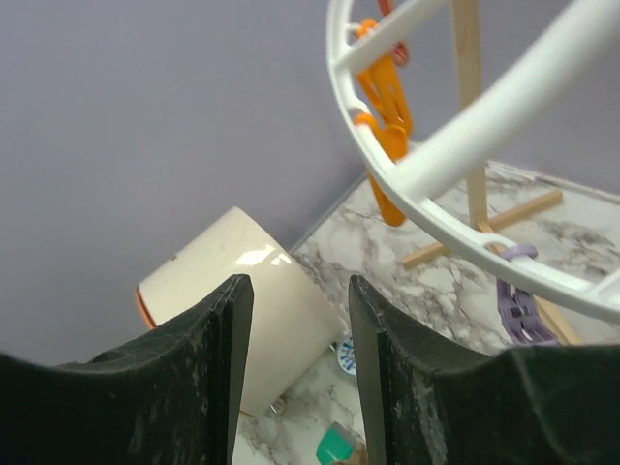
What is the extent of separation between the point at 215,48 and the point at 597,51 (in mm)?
526

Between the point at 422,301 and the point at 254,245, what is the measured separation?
29.5 cm

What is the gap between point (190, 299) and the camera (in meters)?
0.43

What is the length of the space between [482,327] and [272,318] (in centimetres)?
30.6

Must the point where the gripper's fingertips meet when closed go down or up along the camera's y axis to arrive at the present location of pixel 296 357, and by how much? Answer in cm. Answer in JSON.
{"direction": "down", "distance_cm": 13.5}

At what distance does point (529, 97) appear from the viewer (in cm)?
16.5

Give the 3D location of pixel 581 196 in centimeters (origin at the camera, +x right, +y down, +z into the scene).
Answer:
(43.0, -6.3, 60.1)

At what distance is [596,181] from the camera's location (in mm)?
592

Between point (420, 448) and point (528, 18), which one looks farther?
point (528, 18)

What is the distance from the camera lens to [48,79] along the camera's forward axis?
449 mm

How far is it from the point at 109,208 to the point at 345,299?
396 mm

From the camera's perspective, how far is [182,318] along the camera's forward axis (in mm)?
99

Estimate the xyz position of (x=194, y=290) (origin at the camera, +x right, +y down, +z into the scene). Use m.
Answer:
(-0.138, 0.064, 0.441)

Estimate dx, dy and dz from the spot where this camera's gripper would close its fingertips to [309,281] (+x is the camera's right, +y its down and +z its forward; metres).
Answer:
(0.002, 0.035, 0.298)

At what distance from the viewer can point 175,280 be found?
0.46 meters

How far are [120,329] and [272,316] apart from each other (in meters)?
0.35

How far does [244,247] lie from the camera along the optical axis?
1.496 ft

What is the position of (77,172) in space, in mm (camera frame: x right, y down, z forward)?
(-317, -84, 507)

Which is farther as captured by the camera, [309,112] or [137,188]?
[309,112]

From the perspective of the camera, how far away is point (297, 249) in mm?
781

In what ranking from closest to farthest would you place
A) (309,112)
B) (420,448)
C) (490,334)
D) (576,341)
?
(420,448) < (576,341) < (490,334) < (309,112)

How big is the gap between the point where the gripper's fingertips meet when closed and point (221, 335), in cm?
5.3

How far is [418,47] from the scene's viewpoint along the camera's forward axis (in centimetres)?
64.8

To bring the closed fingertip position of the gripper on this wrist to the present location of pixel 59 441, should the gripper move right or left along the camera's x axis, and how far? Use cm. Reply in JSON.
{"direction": "left", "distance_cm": 2.4}

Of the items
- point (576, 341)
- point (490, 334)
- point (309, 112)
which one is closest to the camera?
point (576, 341)

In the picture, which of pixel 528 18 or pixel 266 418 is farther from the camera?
pixel 266 418

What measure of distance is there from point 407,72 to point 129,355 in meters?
0.75
